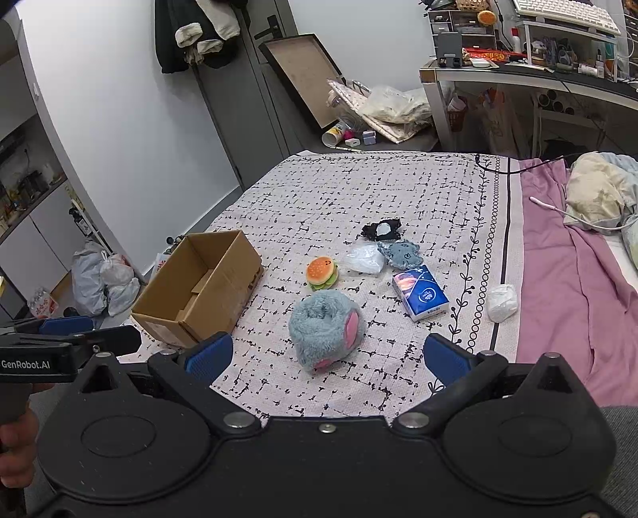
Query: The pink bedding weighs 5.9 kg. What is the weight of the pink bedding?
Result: The pink bedding weighs 5.9 kg.
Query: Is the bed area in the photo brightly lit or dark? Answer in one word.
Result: Bright
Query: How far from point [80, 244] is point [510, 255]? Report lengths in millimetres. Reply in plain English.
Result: Estimated: 2201 mm.
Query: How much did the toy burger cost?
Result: Can't tell from the photo.
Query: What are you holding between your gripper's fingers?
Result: You aren't holding anything; the space between your blue-tipped fingers is empty.
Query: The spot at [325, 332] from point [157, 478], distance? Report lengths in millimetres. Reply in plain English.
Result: About 298 mm apart.
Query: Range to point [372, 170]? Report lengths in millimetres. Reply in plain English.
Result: Its depth is about 720 mm.
